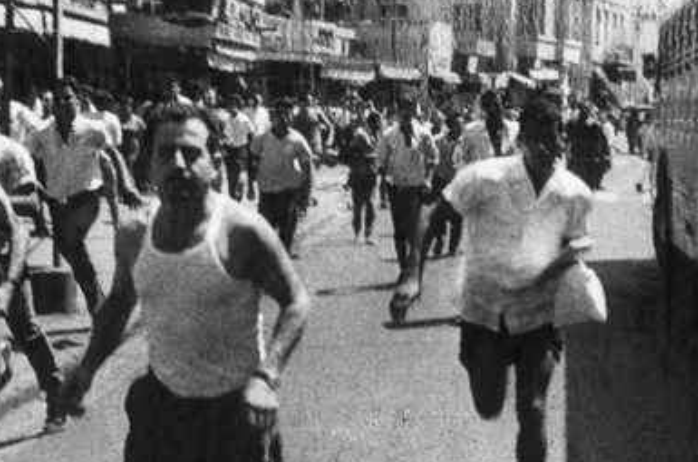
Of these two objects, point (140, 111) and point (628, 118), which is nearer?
point (140, 111)

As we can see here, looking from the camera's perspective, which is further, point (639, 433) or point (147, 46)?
point (147, 46)

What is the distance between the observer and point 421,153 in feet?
43.9

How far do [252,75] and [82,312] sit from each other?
3792 centimetres

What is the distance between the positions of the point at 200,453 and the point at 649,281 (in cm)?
1075

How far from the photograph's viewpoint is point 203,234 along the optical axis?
4127 millimetres

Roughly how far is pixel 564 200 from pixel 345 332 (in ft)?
17.0

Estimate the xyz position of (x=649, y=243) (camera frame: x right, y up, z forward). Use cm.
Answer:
(382, -16, 1840)

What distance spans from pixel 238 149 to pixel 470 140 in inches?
226

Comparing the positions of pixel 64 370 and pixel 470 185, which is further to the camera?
pixel 64 370

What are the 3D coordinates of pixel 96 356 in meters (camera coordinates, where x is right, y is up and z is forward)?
(-0.76, -0.38, 4.36)

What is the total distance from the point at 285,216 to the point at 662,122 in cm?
448

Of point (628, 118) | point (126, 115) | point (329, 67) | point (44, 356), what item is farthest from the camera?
point (628, 118)

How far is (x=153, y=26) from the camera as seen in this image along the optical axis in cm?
3173

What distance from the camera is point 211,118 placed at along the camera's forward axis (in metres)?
4.51

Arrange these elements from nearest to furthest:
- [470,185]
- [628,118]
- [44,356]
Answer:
[470,185] → [44,356] → [628,118]

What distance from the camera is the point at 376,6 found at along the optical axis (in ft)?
247

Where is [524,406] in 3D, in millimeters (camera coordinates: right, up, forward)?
(667, -667, 5498)

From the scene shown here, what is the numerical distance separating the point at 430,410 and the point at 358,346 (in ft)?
7.06

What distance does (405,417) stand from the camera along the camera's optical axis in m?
7.68

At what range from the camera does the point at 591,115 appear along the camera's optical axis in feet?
65.3

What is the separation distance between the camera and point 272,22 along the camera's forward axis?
50.3 m

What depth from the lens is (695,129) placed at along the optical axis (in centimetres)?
1136
